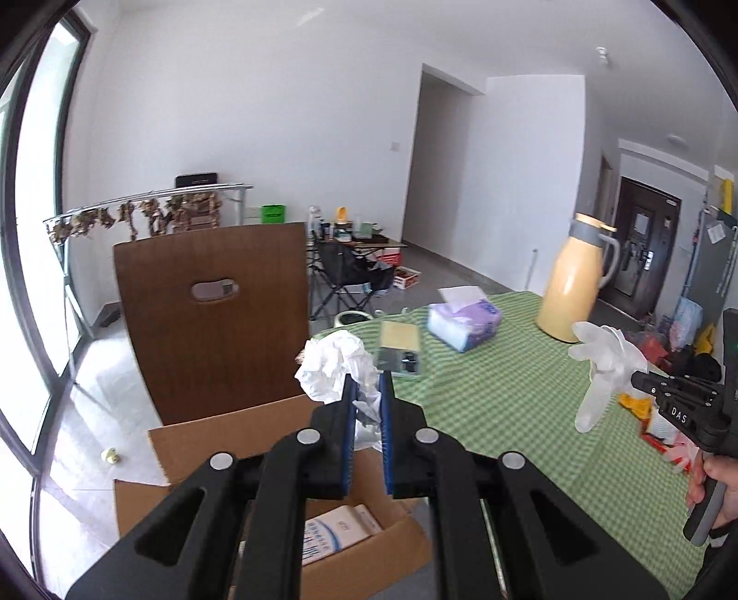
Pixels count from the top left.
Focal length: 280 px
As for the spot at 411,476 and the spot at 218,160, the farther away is the spot at 218,160.
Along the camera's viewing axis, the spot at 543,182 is 2.34 meters out.
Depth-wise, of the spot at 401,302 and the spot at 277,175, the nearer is the spot at 277,175.
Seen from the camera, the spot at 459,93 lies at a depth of 2.87 meters.
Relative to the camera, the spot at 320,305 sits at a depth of 2.06 meters.
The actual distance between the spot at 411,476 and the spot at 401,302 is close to 2.46 meters.
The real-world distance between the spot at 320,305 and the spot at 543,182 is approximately 2.57 meters.
